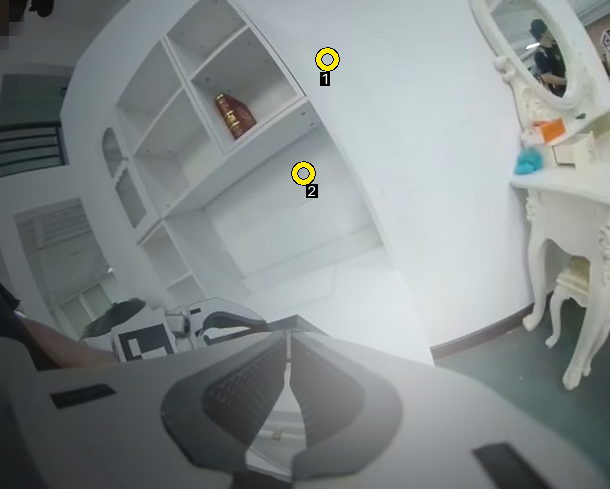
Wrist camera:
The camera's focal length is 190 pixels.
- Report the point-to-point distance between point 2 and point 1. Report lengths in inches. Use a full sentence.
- A string stretched from point 2 to point 1 would measure 17.5 inches.
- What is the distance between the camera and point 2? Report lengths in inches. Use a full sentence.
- The picture puts point 2 at a depth of 28.3 inches.
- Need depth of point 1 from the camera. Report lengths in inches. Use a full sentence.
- From the lens, point 1 is about 21.1 inches away.
